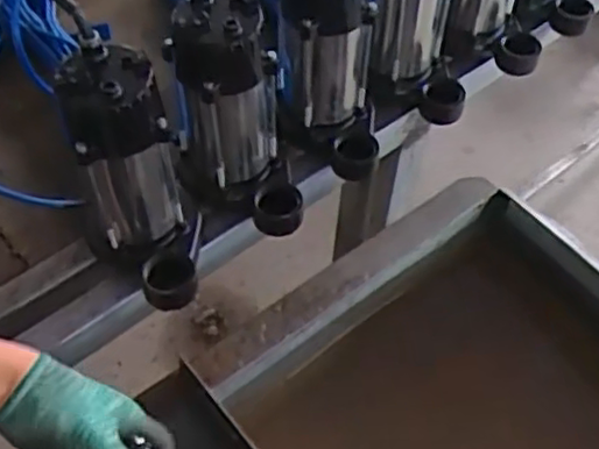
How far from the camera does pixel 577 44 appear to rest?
2.535 m

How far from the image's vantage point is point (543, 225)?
911 mm

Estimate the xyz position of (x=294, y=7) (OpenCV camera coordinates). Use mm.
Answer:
(-6, -255, 902)

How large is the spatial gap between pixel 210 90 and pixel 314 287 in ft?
0.787

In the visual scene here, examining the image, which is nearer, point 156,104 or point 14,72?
point 156,104

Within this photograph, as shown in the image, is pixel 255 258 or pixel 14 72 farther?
pixel 255 258

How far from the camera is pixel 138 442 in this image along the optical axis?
662 mm

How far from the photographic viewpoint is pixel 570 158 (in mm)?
1984

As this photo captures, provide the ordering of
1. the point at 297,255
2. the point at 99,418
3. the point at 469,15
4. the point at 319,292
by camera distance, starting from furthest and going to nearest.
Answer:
the point at 297,255, the point at 469,15, the point at 319,292, the point at 99,418

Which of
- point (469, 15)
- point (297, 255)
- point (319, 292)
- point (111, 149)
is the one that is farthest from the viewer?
point (297, 255)

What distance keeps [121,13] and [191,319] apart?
76.3cm

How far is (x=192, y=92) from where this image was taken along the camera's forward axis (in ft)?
2.510

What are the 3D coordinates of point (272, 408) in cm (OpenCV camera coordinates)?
(-3.2, 21.6, 90.6)

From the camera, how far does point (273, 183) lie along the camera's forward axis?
871 millimetres

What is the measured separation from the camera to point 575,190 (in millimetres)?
2032

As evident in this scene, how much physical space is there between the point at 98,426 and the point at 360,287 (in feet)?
1.084

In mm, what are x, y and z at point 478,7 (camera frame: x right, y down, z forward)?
(240, -291, 1026)

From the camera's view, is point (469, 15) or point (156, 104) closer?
point (156, 104)

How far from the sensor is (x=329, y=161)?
928 mm

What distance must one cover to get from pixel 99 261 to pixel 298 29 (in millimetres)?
330

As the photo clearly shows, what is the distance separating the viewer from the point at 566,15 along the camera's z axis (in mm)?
1085

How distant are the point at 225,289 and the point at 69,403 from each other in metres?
1.185

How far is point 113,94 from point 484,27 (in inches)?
23.30
